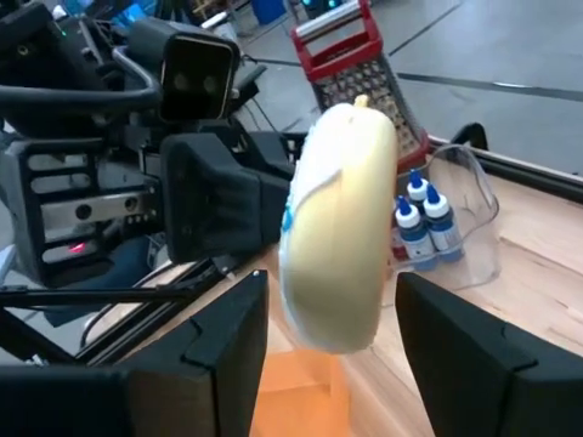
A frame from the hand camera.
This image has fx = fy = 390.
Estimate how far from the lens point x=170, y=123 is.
Estimated at 21.5 centimetres.
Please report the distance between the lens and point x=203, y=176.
18.2 centimetres or so.
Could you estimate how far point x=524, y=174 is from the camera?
Around 57.3 centimetres.
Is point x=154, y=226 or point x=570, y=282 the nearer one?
Point x=154, y=226 is closer to the camera.
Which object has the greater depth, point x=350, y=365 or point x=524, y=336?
Farther: point x=350, y=365
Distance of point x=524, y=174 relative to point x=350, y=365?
roughly 37.4 centimetres
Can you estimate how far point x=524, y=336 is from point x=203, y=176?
14.6 centimetres or so.
